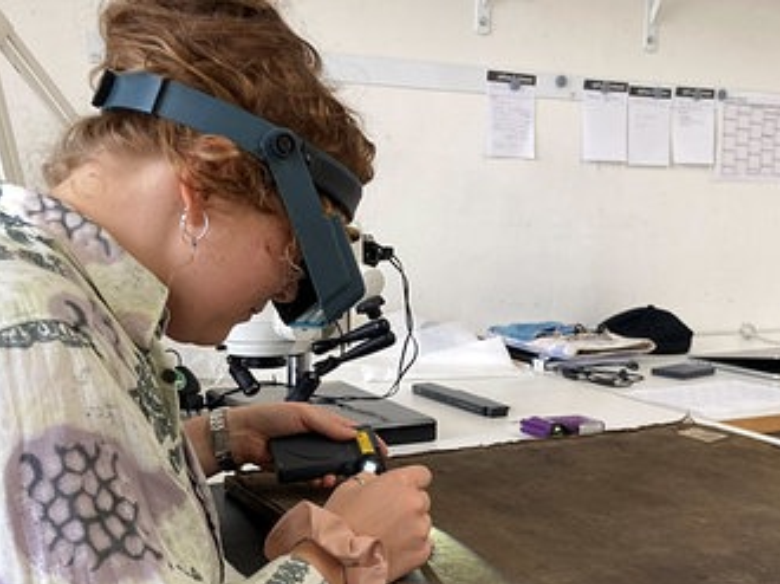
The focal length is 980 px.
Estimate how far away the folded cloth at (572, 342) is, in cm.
202.7
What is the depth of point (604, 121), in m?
2.256
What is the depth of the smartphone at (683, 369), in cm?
191.1
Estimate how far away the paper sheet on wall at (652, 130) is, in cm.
231.4
